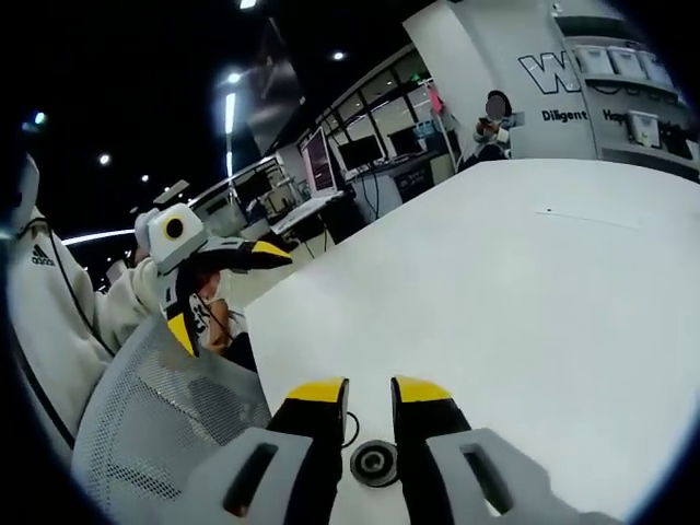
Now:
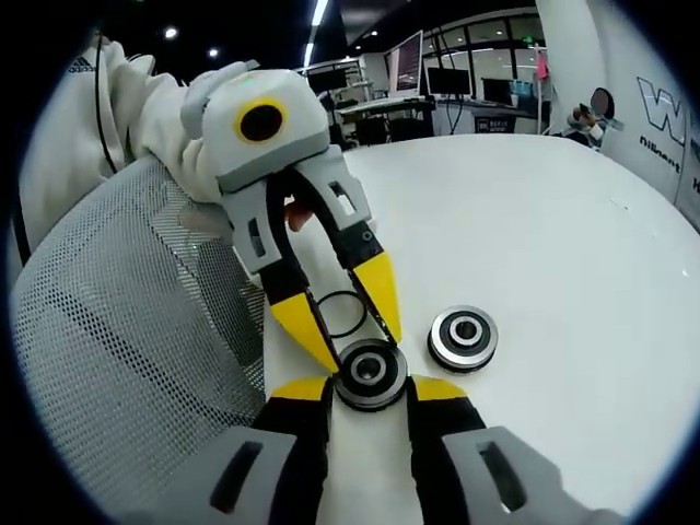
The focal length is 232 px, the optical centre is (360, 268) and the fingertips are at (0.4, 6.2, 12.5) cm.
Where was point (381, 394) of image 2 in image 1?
[385, 475]
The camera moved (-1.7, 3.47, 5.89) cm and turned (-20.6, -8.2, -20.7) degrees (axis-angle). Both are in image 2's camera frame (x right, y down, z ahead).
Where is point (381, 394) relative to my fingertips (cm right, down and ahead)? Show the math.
In image 1: (385, 475)
Lens distortion: too large to triangulate
Depth ≈ 10.7 cm
Right of the camera ≈ 1.1 cm
Down from the camera ≈ 6.5 cm
From the fingertips = (right, down, depth) - fingertips = (1.1, 6.5, 10.7) - (0.4, 6.2, 12.5) = (0.7, 0.3, -1.8) cm
Between the fingers? yes
